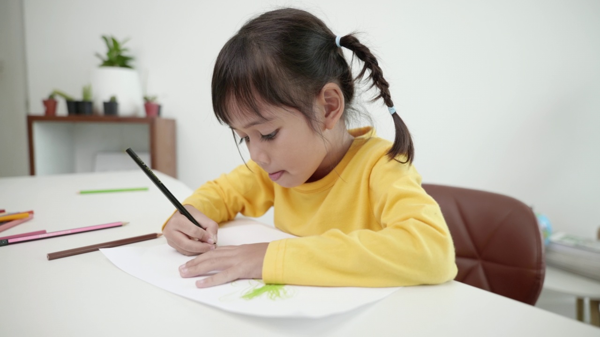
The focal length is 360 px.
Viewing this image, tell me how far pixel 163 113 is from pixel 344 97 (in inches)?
63.9

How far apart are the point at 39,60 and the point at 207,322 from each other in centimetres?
219

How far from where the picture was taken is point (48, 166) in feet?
6.08

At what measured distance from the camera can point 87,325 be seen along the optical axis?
34 cm

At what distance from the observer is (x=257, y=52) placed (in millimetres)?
610

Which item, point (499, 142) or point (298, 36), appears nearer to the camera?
point (298, 36)

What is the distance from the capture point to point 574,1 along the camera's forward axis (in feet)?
5.49

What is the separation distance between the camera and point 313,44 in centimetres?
64

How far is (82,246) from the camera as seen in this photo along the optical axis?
1.89 feet

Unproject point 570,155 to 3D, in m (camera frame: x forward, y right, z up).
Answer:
(1.79, 1.33, 0.07)

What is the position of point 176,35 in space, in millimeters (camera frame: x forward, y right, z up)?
(1979, -676, 724)

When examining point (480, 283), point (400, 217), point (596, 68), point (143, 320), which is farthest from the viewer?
point (596, 68)

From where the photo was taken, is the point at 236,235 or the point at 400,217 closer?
the point at 400,217

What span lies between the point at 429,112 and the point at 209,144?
118 cm

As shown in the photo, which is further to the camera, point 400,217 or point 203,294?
point 400,217

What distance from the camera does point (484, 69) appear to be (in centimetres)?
176

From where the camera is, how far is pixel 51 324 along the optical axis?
344mm

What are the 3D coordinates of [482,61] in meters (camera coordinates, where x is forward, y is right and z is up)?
(1.75, 0.88, 0.52)

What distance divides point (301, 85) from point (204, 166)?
5.02 ft

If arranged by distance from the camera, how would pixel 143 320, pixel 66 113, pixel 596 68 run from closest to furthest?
pixel 143 320
pixel 596 68
pixel 66 113

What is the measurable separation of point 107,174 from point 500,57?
5.90 ft

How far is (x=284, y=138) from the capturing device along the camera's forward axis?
62cm

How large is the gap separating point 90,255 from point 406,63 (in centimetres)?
158
